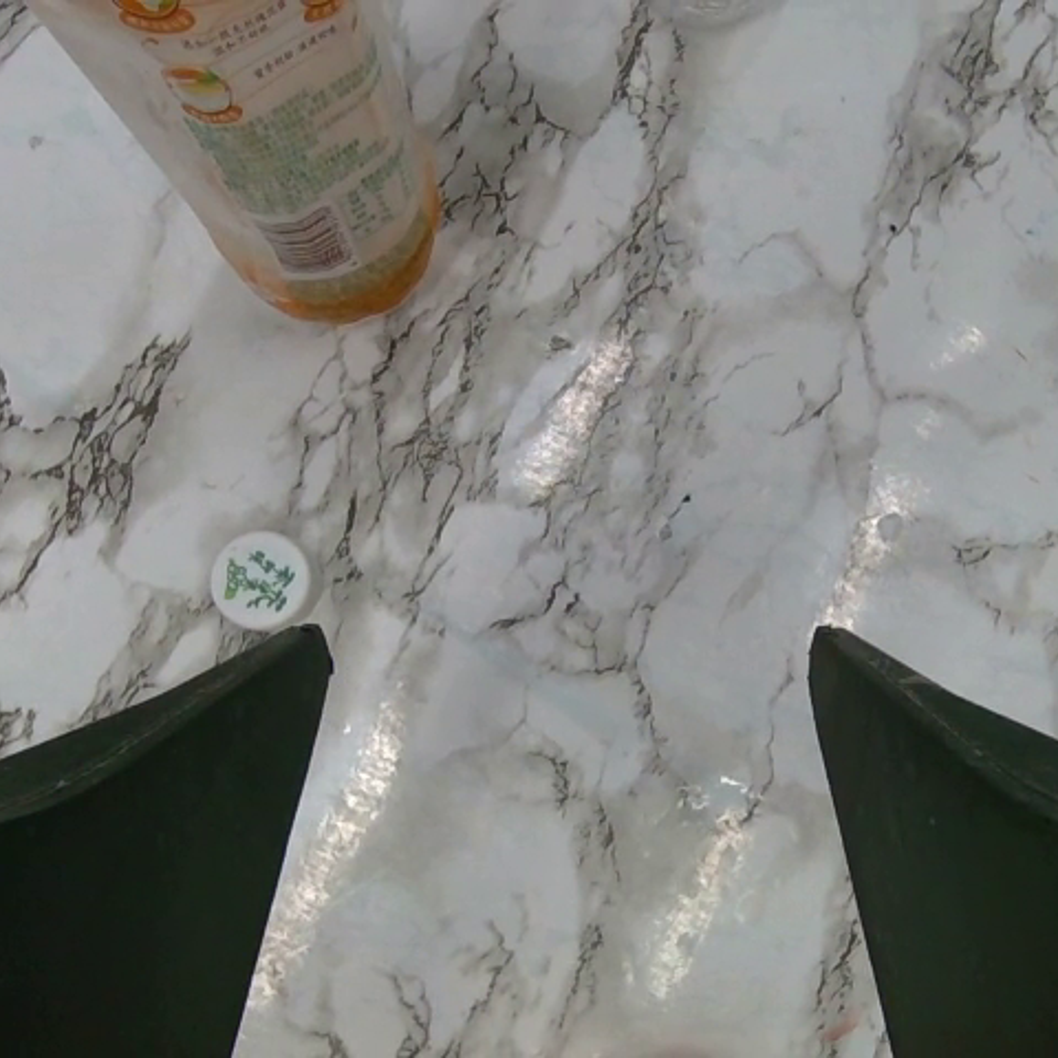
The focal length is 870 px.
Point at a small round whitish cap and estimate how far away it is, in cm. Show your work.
Pixel: (261, 580)
Endpoints: (210, 581), (311, 581)
Apparent size = 311 − 210 = 101 px
True size ≈ 3.0 cm
Distance from the camera = focal length × true size ÷ apparent size = 870 × 3.0 ÷ 101 = 25.8 cm
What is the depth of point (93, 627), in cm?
25.9
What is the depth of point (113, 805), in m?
0.086
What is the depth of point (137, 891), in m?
0.091
